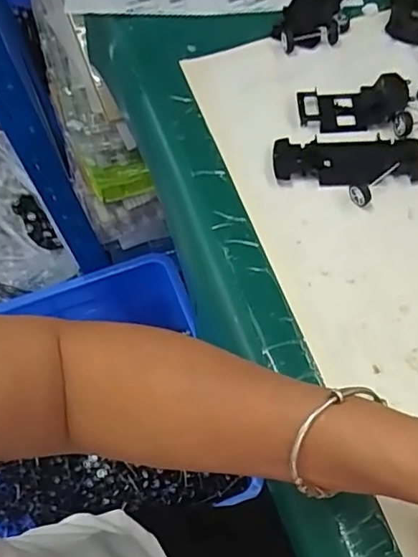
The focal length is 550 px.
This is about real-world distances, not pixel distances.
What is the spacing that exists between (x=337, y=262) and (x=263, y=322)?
80 mm

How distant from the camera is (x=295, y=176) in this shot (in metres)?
0.481

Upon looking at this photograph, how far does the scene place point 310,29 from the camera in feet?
1.917

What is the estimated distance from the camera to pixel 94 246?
1.034 metres

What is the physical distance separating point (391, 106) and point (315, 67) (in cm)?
9.6

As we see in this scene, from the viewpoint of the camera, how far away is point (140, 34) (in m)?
0.616

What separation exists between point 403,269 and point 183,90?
0.279 m

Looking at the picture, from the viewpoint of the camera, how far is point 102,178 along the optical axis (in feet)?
3.127

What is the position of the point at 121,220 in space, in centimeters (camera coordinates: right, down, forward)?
(-14.2, -8.8, 102.3)

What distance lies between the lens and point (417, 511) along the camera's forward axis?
12.23 inches

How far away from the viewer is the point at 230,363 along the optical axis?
0.294 metres

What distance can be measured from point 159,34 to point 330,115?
7.89 inches

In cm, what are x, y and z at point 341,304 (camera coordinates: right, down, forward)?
(10.1, 2.1, 41.2)

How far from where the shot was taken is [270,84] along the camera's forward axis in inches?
21.77

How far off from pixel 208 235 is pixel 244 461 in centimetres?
22.8

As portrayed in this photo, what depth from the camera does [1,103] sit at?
2.609 ft

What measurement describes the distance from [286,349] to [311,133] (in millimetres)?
214

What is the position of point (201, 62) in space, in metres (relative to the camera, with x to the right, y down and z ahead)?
(-0.001, -0.196, 0.586)
